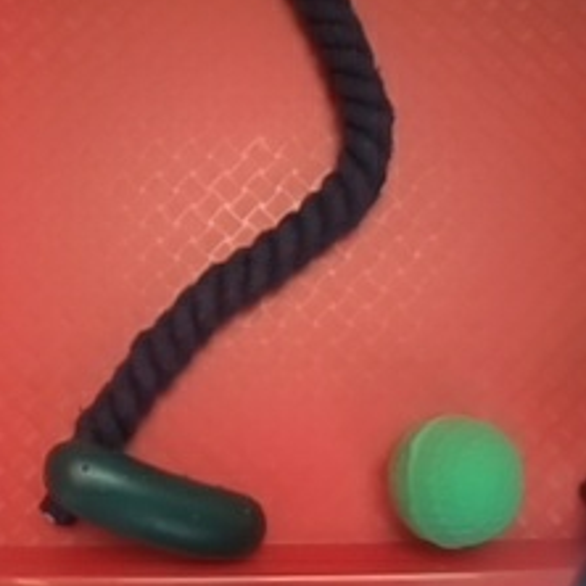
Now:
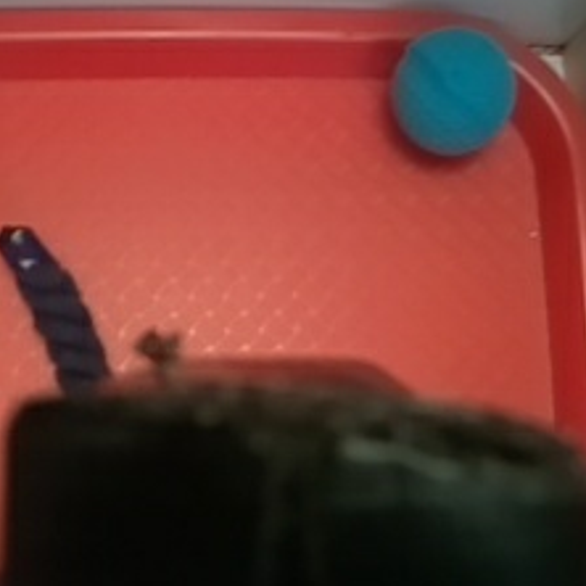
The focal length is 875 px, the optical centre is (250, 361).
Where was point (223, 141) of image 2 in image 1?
out of view
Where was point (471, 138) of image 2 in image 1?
out of view
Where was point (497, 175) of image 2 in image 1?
out of view
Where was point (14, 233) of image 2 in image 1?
out of view
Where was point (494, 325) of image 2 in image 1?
out of view
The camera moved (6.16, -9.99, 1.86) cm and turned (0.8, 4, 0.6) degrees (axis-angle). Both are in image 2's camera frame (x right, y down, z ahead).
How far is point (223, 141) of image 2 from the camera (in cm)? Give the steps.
Match in image 1: out of view, so can't triangulate
Depth ≈ 29.1 cm
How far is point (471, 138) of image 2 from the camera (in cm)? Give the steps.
Match in image 1: out of view, so can't triangulate
Depth ≈ 27.6 cm
